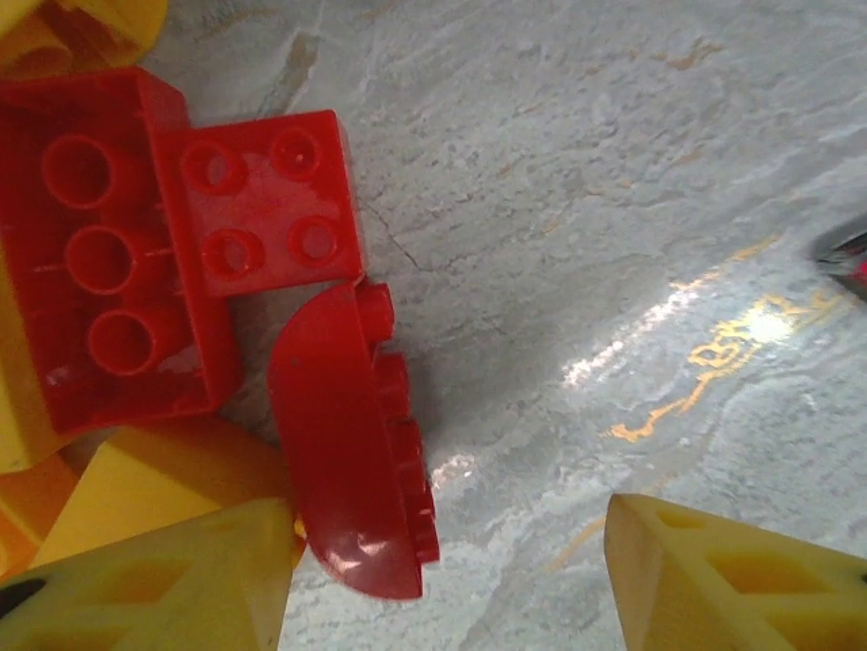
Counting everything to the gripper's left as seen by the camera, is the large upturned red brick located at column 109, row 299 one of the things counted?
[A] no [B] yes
B
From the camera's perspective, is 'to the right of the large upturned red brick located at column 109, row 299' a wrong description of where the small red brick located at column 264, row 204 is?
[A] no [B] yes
A
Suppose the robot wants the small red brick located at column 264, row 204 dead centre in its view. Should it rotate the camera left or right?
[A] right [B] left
B
